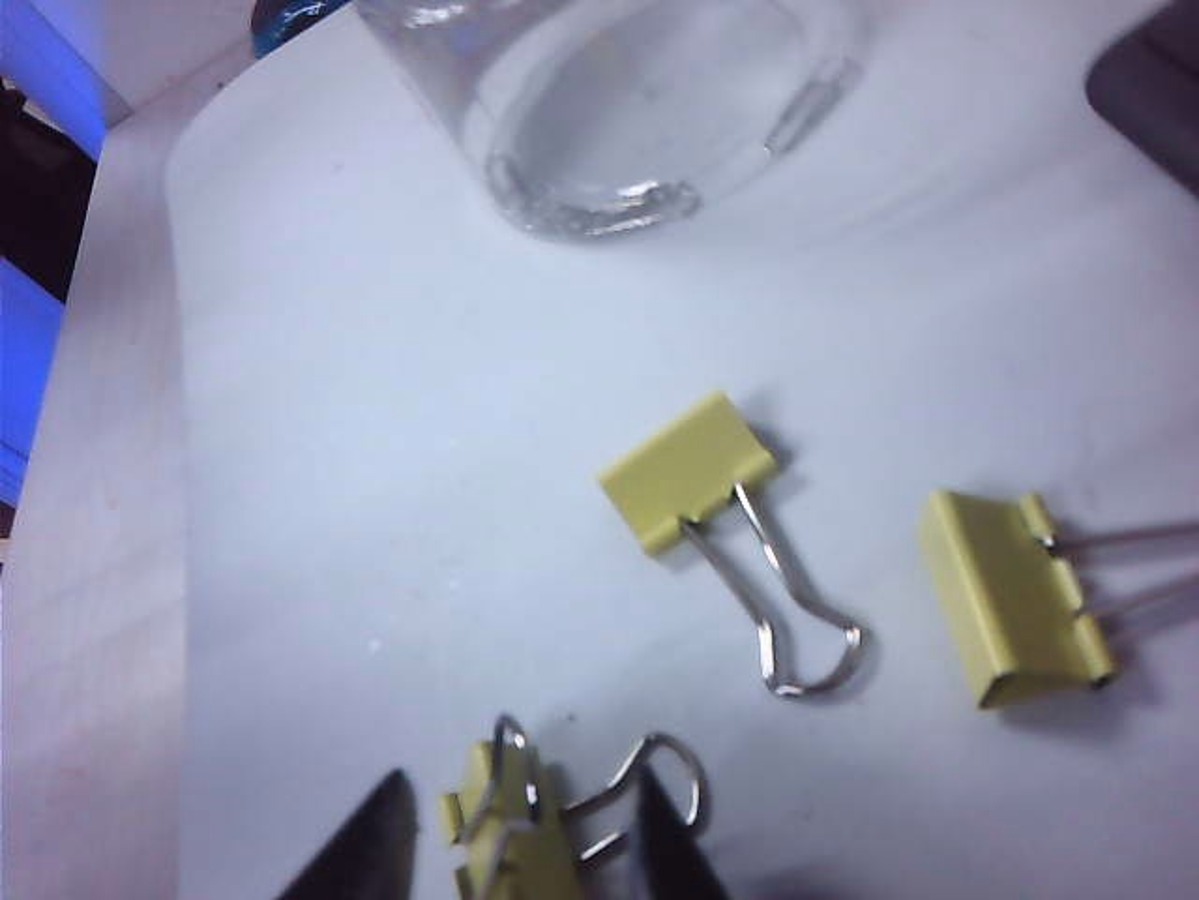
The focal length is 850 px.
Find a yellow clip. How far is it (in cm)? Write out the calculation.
Pixel: (1025, 636)
Edge pixels: (983, 500), (1048, 690)
Size in pixels = √((1048 - 983)² + (690 - 500)²) = 201 px
Physical size ≈ 2.5 cm
Depth = focal length · physical size / size in pixels = 850 · 2.5 / 201 = 10.6 cm
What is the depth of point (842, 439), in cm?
13.7
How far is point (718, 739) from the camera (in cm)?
11.9
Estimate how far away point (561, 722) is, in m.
0.130
